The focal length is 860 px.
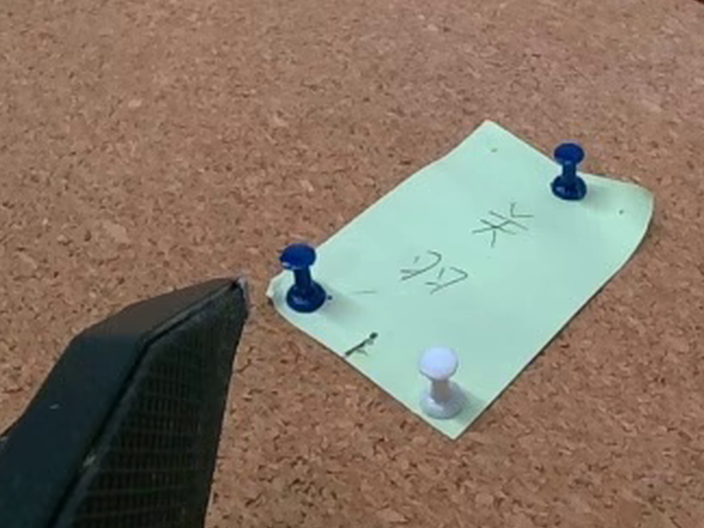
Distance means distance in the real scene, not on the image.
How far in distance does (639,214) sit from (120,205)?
0.369 ft

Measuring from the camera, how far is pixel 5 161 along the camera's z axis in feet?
0.657

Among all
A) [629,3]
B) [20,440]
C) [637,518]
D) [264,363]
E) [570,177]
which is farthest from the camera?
[629,3]

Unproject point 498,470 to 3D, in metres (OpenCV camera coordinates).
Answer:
(0.025, 0.034, 0.141)

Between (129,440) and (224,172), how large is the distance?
13.1 cm

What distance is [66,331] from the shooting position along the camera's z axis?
16.4 cm

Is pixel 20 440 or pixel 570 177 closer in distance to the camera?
pixel 20 440

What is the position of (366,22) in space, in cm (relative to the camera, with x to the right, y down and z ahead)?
(0.4, -6.9, 24.5)

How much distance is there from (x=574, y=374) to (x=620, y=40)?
0.415 ft

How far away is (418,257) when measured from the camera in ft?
0.577

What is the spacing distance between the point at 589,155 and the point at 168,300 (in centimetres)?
13.8

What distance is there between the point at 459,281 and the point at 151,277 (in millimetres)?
61

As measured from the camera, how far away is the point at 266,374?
0.511 ft

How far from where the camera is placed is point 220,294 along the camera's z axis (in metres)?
0.095

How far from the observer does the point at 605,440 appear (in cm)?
14.4

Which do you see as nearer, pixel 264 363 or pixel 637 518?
pixel 637 518

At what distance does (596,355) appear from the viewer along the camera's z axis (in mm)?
157

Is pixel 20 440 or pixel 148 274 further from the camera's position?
pixel 148 274

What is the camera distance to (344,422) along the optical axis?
14.8 centimetres

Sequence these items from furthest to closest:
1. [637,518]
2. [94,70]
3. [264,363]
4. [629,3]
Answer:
[629,3]
[94,70]
[264,363]
[637,518]

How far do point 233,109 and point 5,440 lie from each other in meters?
0.155

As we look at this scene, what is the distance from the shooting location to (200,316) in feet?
0.292

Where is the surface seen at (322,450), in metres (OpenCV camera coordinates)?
(-0.004, 0.031, 0.144)
